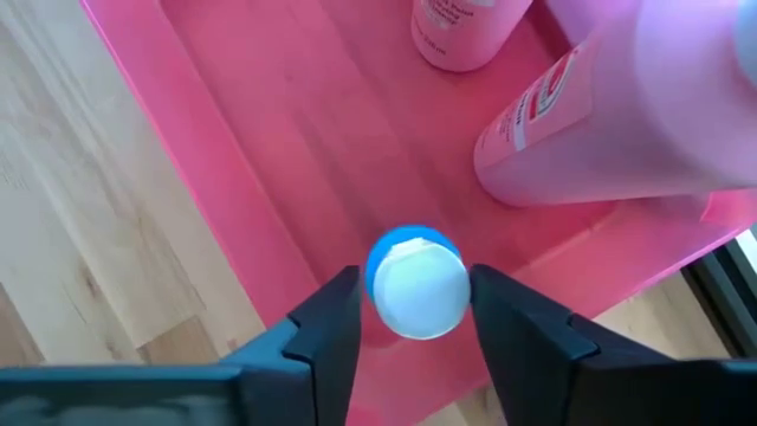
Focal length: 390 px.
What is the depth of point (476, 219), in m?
0.205
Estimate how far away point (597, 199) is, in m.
0.125
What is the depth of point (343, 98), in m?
0.205
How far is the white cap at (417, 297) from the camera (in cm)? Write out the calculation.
Real span ≈ 2.7 cm
Edge pixels: (402, 336), (439, 244)
Apparent span = √((439 − 402)² + (336 − 244)²) = 99 px
Depth = focal length × real span ÷ apparent span = 390 × 2.7 ÷ 99 = 10.6 cm
